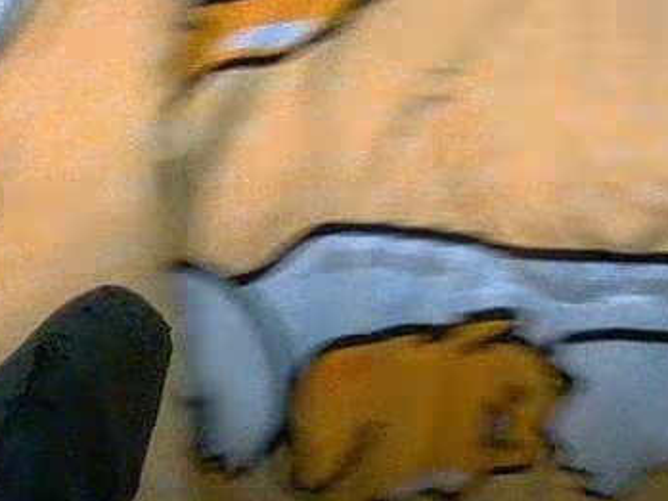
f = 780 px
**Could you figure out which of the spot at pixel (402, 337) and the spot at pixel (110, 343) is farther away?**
The spot at pixel (402, 337).

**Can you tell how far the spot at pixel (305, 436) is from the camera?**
Roughly 38.0 centimeters.

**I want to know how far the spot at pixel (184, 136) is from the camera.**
Roughly 34.5 centimeters.

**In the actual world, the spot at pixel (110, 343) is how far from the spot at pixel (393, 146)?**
Roughly 28.6 centimeters.

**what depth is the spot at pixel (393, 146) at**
Roughly 36.3 centimeters.

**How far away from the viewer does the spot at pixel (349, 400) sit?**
Roughly 37.1 centimeters.

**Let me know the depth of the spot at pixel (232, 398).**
Roughly 36.8 centimeters.

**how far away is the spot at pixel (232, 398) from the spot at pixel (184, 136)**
Roughly 12.5 centimeters.

